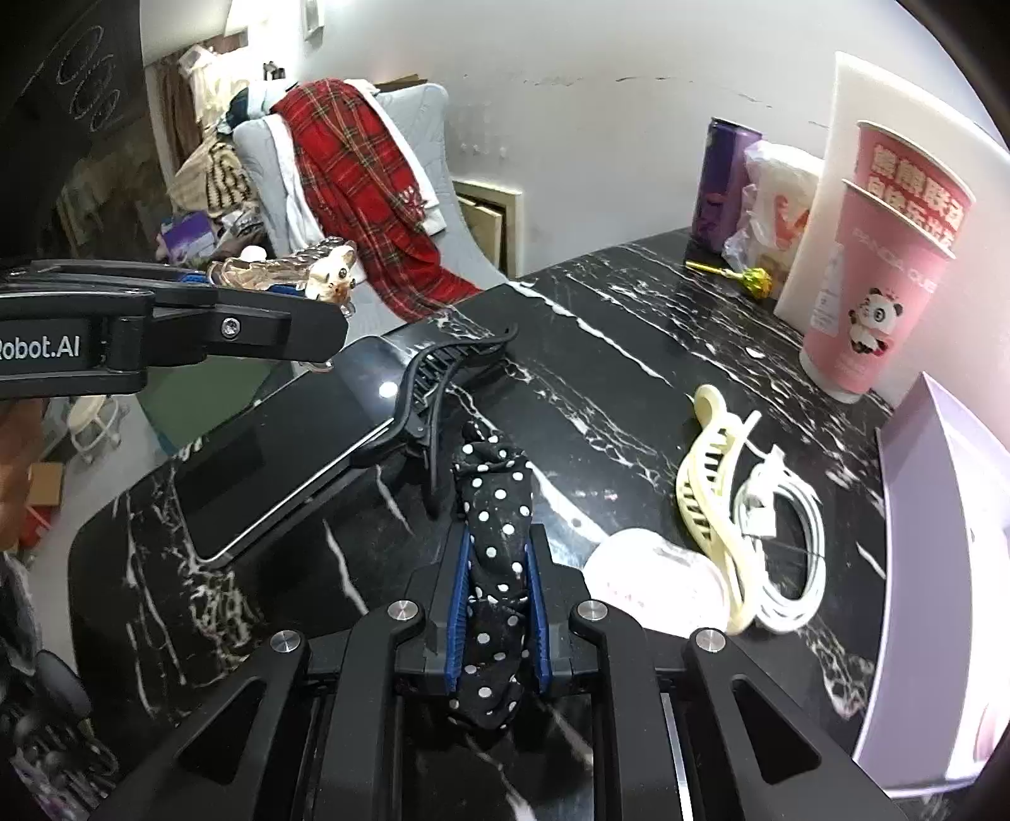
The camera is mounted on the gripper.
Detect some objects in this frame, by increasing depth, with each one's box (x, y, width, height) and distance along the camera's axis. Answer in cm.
- white charging cable: [733, 442, 93, 192], 12.6 cm
- black smartphone: [175, 337, 232, 229], 15.4 cm
- yellow lollipop: [685, 261, 88, 39], 25.0 cm
- purple drink can: [691, 118, 72, 135], 25.9 cm
- red plaid blanket: [273, 79, 205, 242], 58.5 cm

